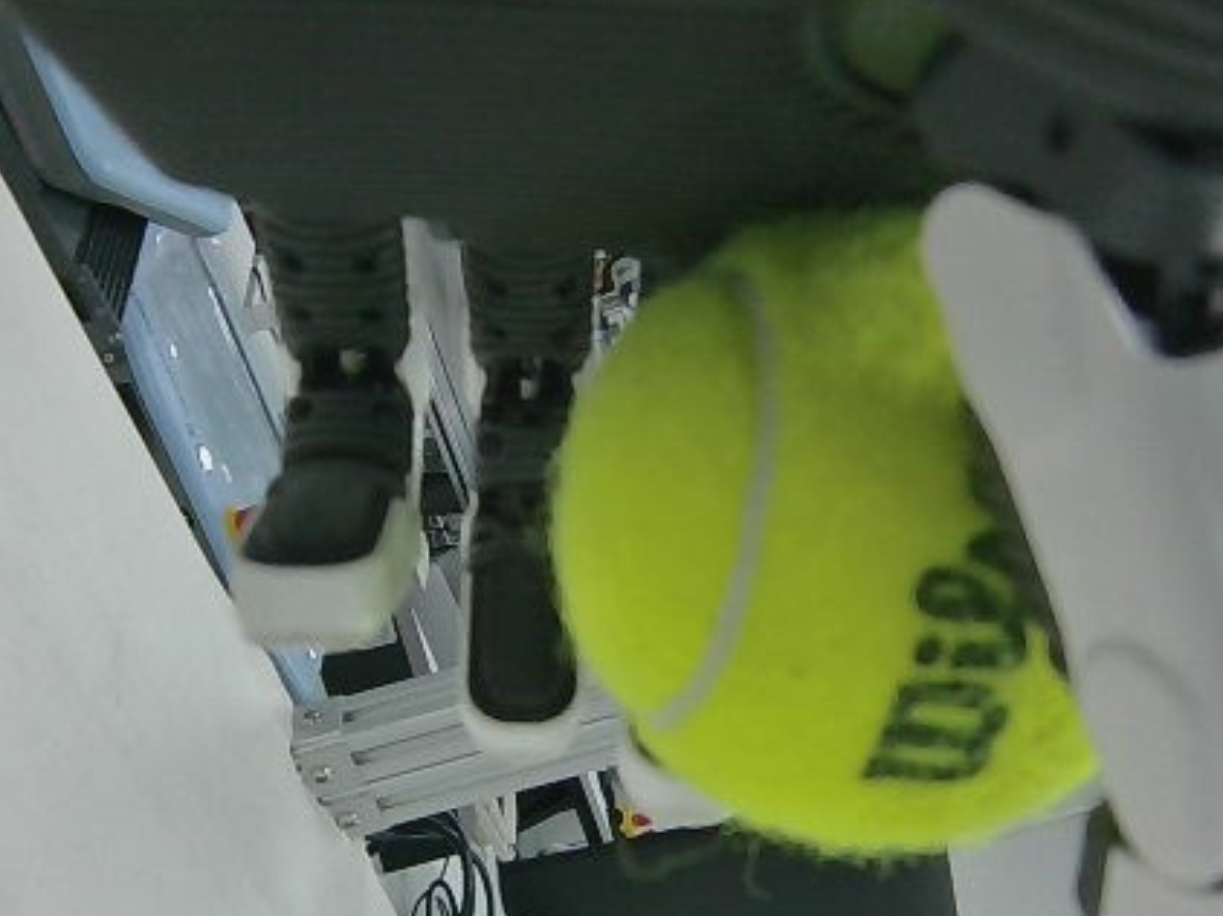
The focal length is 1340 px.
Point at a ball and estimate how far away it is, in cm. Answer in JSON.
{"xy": [810, 569], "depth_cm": 10.3}
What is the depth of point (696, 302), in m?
0.105
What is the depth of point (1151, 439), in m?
0.075
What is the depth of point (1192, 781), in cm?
7.9
